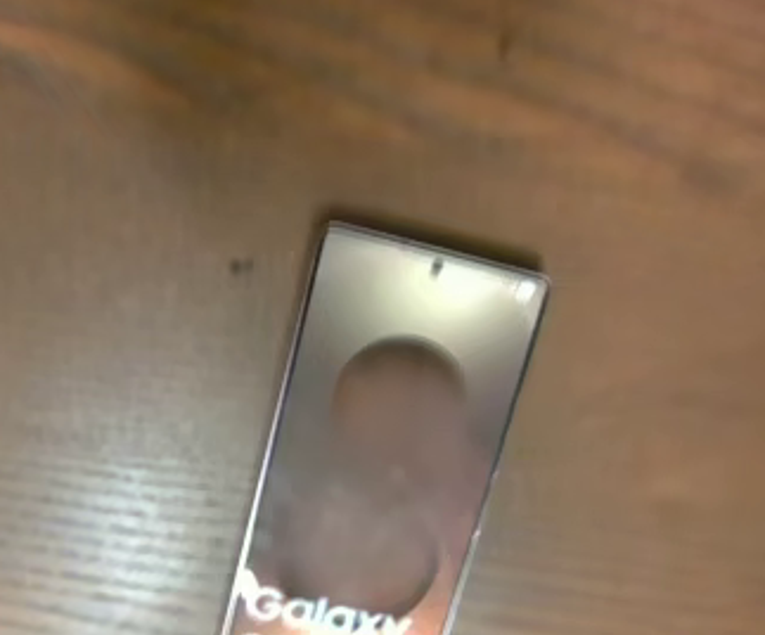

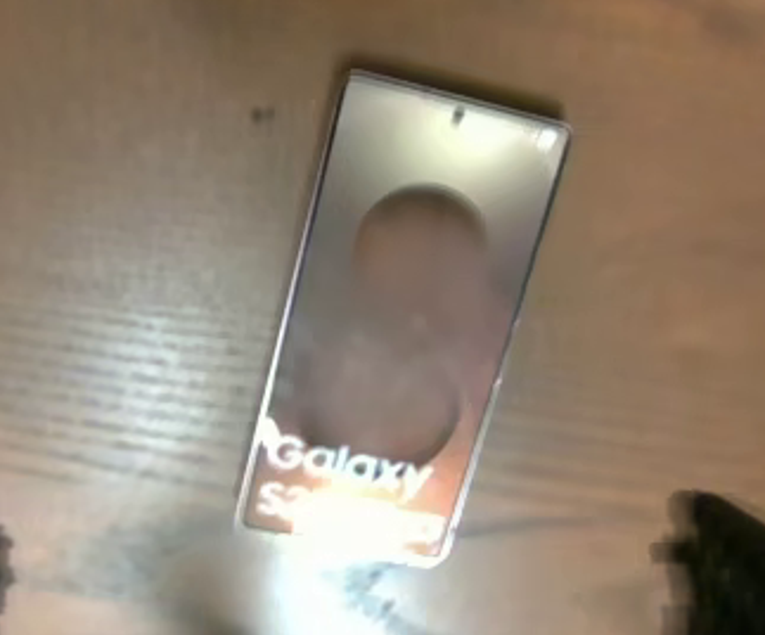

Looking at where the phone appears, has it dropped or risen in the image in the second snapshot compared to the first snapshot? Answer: risen
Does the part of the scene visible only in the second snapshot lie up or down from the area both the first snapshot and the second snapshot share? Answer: down
